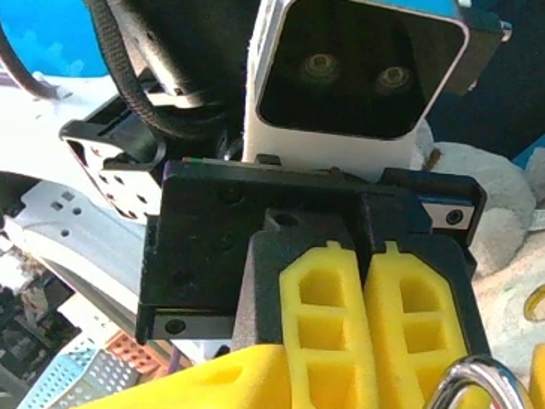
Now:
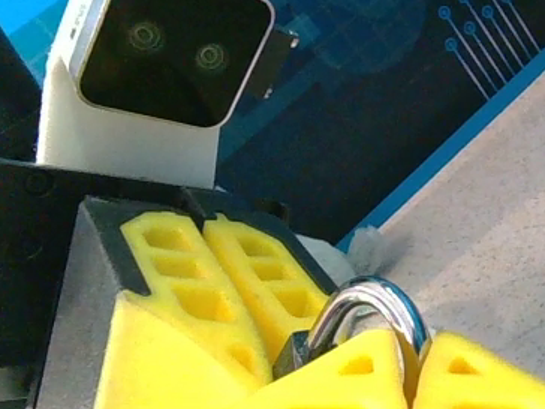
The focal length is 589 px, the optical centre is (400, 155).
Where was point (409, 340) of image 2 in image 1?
moved
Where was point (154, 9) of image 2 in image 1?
moved
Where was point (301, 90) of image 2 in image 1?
[490, 4]
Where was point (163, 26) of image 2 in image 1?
moved
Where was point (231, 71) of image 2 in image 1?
moved
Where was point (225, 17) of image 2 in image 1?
moved
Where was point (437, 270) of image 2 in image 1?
out of view
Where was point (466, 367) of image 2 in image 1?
on the gripper
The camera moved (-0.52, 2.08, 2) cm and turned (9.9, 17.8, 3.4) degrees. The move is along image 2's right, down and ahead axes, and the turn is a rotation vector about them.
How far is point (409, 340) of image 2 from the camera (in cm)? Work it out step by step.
Match in image 1: it moved, so can't triangulate
Depth ≈ 8.7 cm
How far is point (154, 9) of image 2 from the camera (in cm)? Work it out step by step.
Match in image 1: it moved, so can't triangulate
Depth ≈ 14.1 cm
